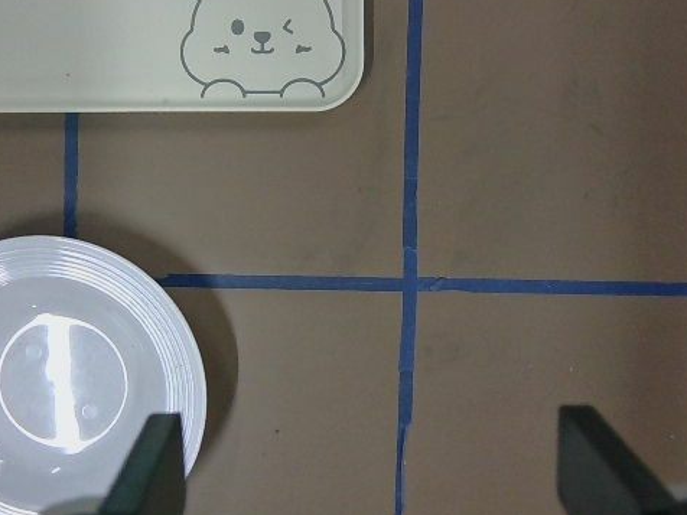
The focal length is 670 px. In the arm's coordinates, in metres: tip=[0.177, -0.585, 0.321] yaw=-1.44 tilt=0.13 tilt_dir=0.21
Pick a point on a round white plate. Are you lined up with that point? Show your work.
Round white plate: pixel (33, 357)
Spot straight below the gripper: (341, 276)
Gap right in the image ≈ -0.221 m
Gap up in the image ≈ -0.054 m
Image right, in the arm's axes = (cos(yaw), sin(yaw)) = (cos(-1.44), sin(-1.44)) = (0.130, -0.991)
Image up, in the arm's axes = (-sin(yaw), cos(yaw)) = (0.991, 0.130)
Move = gap right × image right + gap up × image up = -0.221 × (0.130, -0.991) + (-0.054) × (0.991, 0.130) = (-0.082, 0.212) m
Goal = tip + move = (0.177, -0.585) + (-0.082, 0.212) = (0.095, -0.373) m
Length of the move = √((-0.082)² + 0.212²) = 0.227 m
Lined up (within 0.02 m)? 0.227 ≥ 0.02, so no
